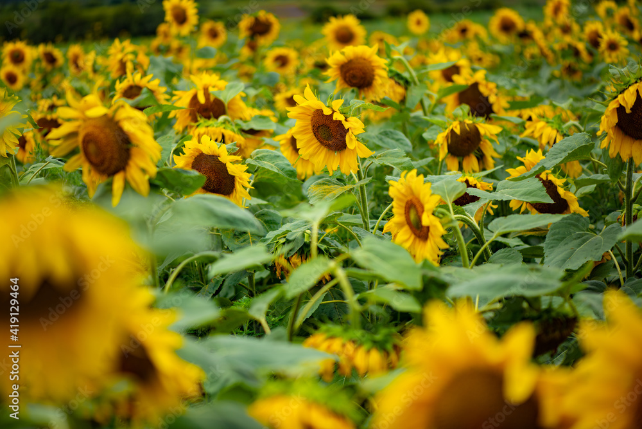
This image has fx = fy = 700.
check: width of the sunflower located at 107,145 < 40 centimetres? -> Yes.
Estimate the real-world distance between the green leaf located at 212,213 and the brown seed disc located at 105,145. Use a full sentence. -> A straight line from the green leaf located at 212,213 to the brown seed disc located at 105,145 would be 20.1 centimetres long.
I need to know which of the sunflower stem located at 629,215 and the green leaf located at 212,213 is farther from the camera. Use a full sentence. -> Between the sunflower stem located at 629,215 and the green leaf located at 212,213, the one lying at greater depth is the sunflower stem.
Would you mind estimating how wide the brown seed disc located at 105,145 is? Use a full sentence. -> The brown seed disc located at 105,145 has a width of 9.1 centimetres.
